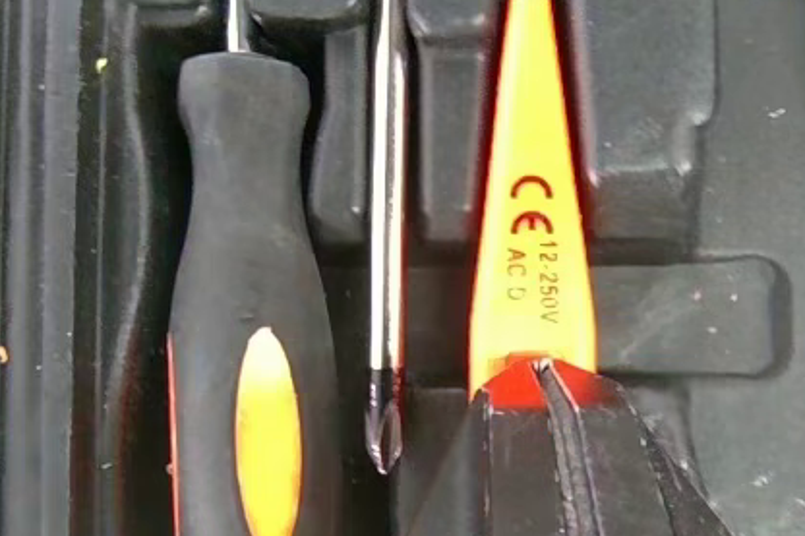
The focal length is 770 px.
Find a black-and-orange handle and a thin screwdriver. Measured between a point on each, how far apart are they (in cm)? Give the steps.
Black-and-orange handle: at (252, 357), depth ~ 10.0 cm
Thin screwdriver: at (531, 312), depth ~ 10.2 cm
Difference in the image plane ~ 3.7 cm
Depth difference = 10.2 - 10.0 = 0.2 cm
Distance = sqrt(difference in the image plane**2 + depth difference**2) = sqrt(3.7**2 + 0.2**2) = 3.7 cm
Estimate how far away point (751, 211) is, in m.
0.118
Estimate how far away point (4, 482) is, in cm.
9.9
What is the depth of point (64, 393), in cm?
9.9
